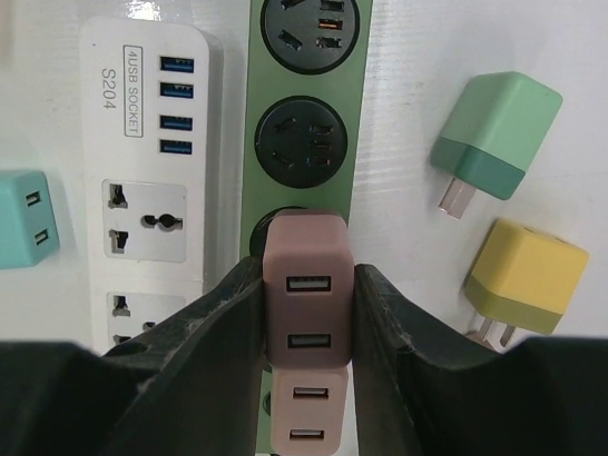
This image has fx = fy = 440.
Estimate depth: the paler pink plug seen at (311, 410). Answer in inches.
6.0 in.
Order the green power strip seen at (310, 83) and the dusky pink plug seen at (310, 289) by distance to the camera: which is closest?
The dusky pink plug is closer.
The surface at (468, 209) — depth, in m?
0.212 m from the camera.
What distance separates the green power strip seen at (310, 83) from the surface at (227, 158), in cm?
About 5.7 cm apart.
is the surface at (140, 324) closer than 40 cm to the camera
Yes.
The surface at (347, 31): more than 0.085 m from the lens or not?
Yes.
